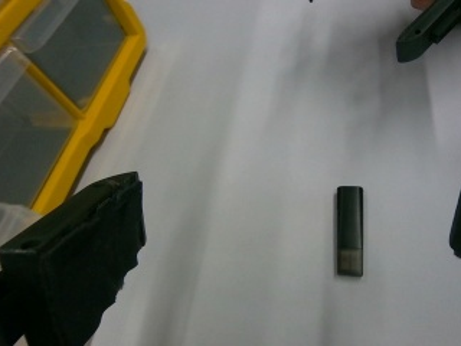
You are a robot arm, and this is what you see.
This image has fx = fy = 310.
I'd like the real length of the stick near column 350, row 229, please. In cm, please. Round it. ~6 cm
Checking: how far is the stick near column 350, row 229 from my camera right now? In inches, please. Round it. ~8 in
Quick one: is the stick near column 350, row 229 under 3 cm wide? Yes
